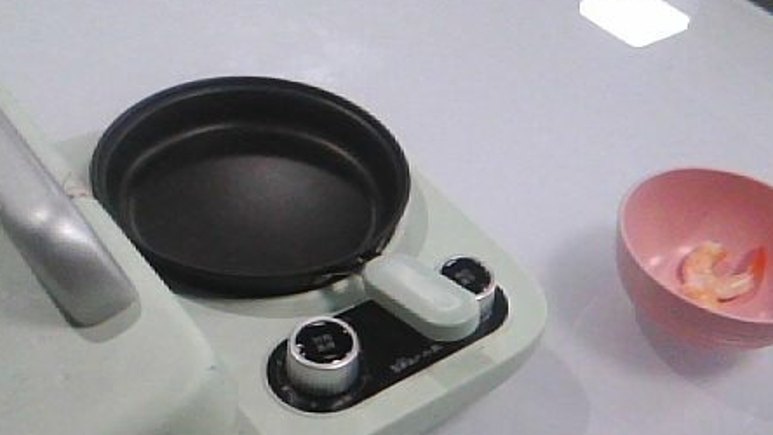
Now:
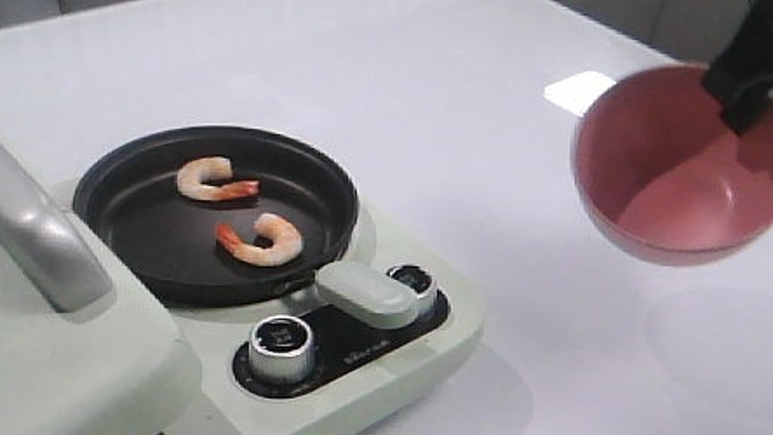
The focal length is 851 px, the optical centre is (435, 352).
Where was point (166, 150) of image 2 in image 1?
[193, 103]
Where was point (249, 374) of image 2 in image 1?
[286, 382]
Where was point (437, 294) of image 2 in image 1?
[496, 292]
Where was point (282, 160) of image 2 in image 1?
[324, 119]
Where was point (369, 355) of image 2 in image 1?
[419, 363]
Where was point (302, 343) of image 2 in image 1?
[346, 352]
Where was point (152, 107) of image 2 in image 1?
[177, 41]
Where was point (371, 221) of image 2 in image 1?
[423, 198]
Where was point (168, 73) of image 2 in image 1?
[195, 2]
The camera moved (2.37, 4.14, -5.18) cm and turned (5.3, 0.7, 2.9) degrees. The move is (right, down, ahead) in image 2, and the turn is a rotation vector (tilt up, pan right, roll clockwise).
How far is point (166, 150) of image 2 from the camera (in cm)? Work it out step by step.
In image 1: (193, 103)
Lens distortion: small
Without the rotation = (193, 103) rotated by (-5.3, -0.7, -2.9) degrees = (177, 198)
Parallax in y = 198 − 150 = 48 px
Pixels from centre = 198 − 352 = -154 px
Depth = (focal length × move down − pixels from centre × move ahead) / parallax = (851 × 4.14 − (-154) × (-5.18)) / 48 = (3523.14 − 797.72) / 48 = 2725.42 / 48 = 56.8 cm
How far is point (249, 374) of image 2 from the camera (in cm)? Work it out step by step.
In image 1: (286, 382)
Lens distortion: small
Without the rotation = (286, 382) rotated by (-5.3, -0.7, -2.9) degrees = (278, 469)
Parallax in y = 469 − 374 = 95 px
Pixels from centre = 469 − 352 = 117 px
Depth = (focal length × move down − pixels from centre × move ahead) / parallax = (851 × 4.14 − 117 × (-5.18)) / 95 = (3523.14 − (-606.06)) / 95 = 4129.2 / 95 = 43.5 cm
